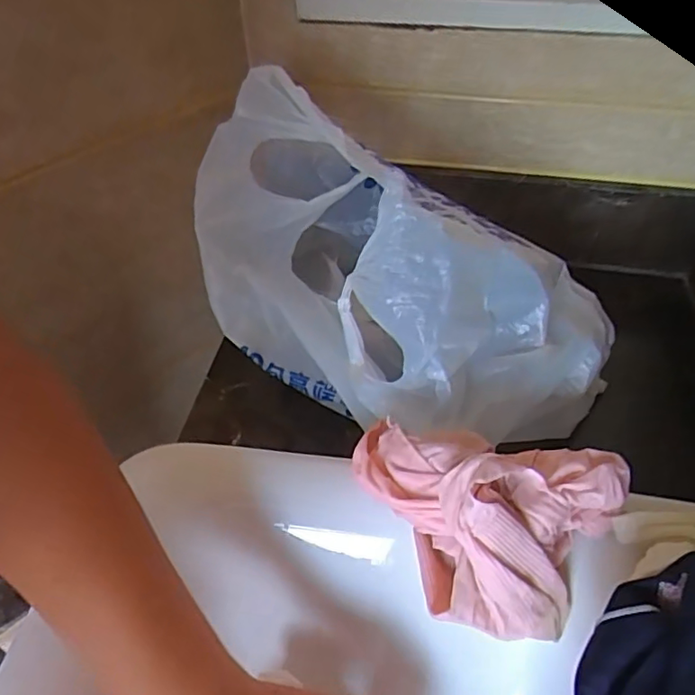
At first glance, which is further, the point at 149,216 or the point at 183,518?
the point at 149,216

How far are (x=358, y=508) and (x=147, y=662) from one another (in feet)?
0.506

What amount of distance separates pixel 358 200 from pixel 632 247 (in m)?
0.305

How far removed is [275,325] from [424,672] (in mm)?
280

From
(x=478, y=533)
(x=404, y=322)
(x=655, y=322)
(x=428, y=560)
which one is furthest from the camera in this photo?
(x=655, y=322)

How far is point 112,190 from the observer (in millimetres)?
602

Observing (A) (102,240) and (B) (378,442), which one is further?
(A) (102,240)

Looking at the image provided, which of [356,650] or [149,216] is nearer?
[356,650]

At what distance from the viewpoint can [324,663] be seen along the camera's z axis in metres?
0.361

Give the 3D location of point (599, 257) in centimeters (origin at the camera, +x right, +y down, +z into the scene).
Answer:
(28.1, -10.0, 64.4)

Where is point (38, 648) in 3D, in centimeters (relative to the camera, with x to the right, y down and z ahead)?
(-19.7, 19.2, 36.8)

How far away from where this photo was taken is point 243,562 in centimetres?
36.8

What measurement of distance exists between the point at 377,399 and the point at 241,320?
0.155m

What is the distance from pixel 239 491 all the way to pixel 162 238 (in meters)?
0.346

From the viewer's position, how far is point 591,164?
0.616m

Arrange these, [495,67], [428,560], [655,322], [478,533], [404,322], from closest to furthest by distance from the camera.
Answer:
[478,533]
[428,560]
[404,322]
[495,67]
[655,322]

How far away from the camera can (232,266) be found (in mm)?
508

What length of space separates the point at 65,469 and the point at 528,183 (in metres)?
0.541

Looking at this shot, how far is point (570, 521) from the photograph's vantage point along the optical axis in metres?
0.318

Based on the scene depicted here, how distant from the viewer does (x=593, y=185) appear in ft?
2.024

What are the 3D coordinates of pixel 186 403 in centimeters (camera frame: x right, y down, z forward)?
(-21.0, 7.4, 75.3)

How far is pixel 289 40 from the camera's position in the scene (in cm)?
65.0

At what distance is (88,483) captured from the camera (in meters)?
0.268
